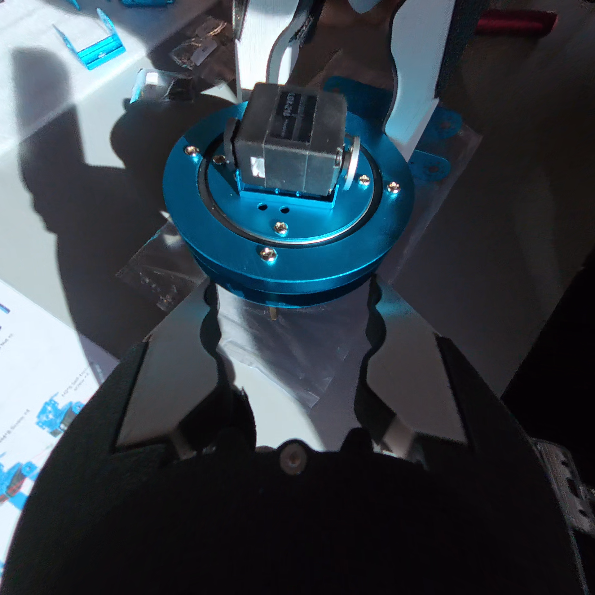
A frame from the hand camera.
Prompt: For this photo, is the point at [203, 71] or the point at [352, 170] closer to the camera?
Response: point at [352, 170]

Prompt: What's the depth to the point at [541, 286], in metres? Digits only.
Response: 0.199

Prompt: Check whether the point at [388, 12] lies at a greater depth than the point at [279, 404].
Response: yes

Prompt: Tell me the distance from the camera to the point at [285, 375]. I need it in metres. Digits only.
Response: 0.173

